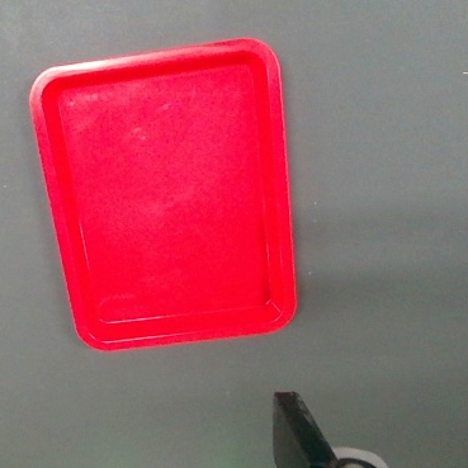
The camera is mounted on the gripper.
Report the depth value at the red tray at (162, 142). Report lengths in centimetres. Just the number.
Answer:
55.7
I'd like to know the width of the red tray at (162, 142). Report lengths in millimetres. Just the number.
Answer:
267
